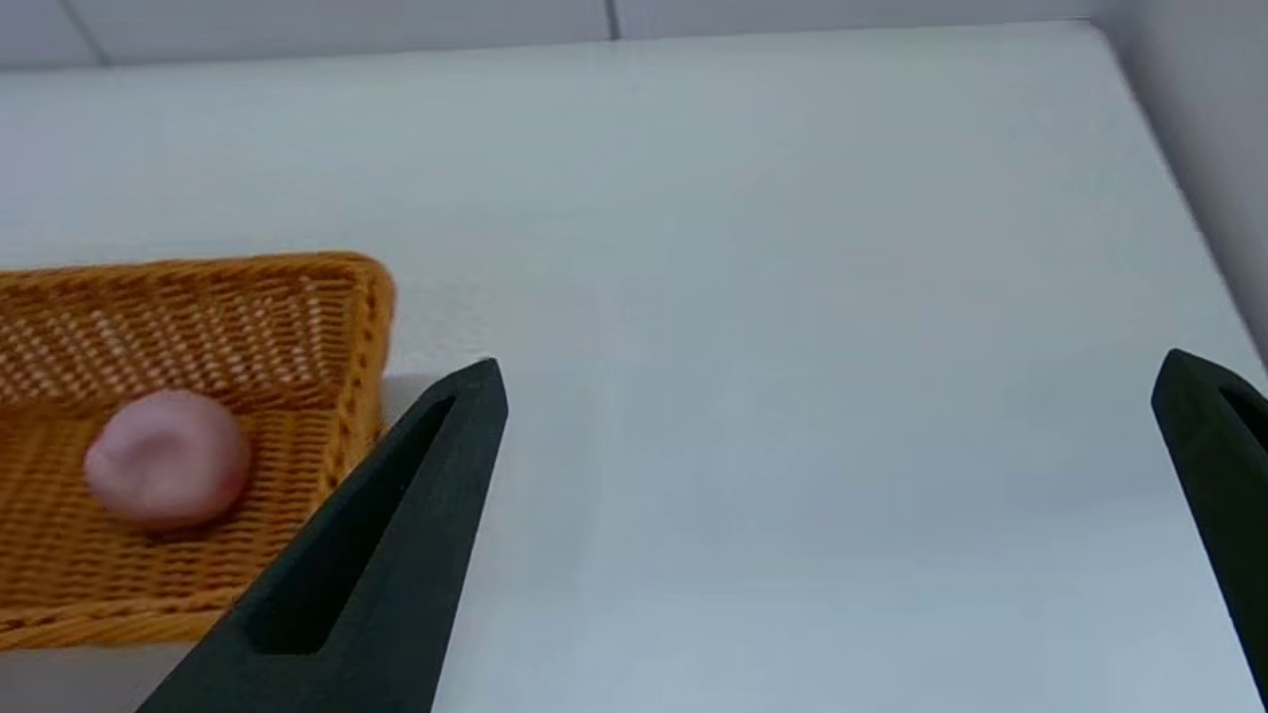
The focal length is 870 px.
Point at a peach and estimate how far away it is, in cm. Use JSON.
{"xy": [166, 460], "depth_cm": 41.9}
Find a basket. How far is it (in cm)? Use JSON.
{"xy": [50, 322], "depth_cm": 44.4}
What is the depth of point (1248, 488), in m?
0.102
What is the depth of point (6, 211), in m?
0.615
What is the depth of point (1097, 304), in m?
0.513
